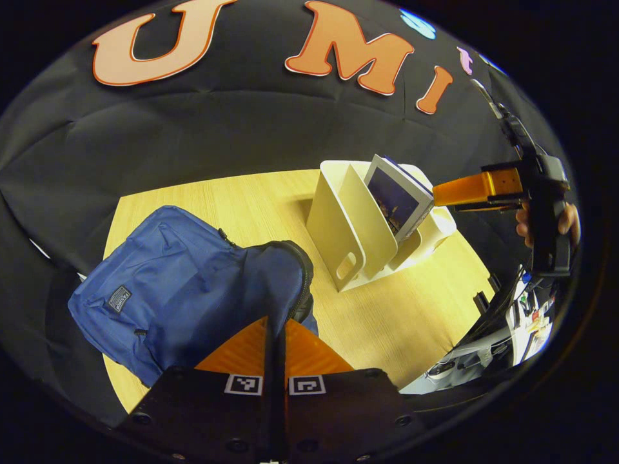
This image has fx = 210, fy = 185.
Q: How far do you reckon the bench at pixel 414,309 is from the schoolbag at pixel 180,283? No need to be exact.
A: about 50 cm
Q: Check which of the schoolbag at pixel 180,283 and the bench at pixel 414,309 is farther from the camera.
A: the bench
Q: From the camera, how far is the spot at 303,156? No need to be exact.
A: about 61 cm
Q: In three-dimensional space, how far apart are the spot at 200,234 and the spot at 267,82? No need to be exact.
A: about 40 cm
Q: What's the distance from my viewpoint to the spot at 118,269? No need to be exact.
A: about 21 cm
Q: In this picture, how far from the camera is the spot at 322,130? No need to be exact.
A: about 54 cm
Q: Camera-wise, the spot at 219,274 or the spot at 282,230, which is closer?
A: the spot at 219,274
